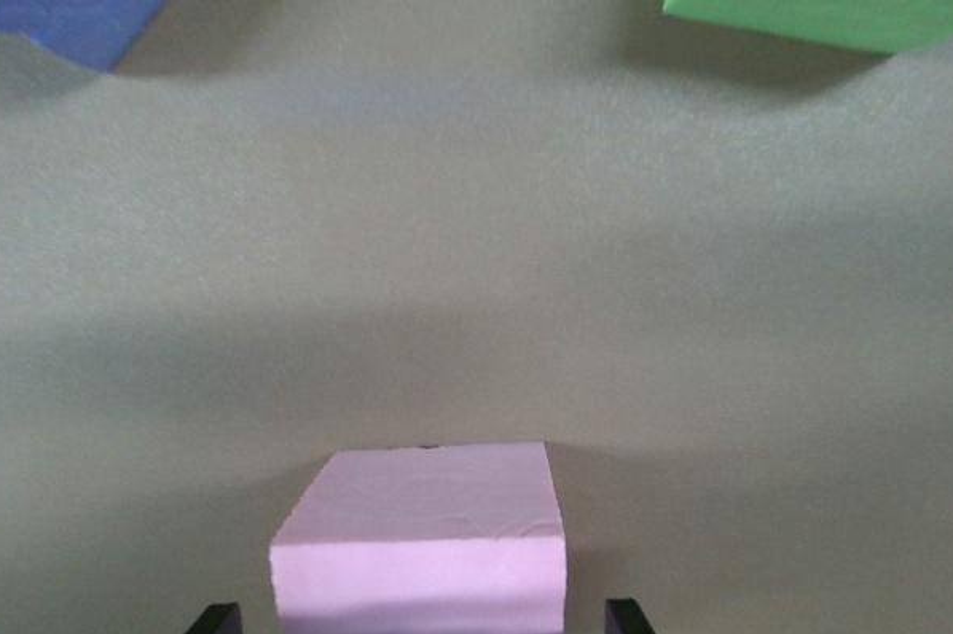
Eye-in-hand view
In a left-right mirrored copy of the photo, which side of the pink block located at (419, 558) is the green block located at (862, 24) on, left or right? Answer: Left.
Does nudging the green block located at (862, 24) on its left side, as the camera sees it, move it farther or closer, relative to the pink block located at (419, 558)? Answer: Farther.
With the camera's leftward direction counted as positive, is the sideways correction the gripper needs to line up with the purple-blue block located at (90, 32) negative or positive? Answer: Positive.
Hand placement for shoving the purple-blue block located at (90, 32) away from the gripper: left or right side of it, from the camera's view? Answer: Right.
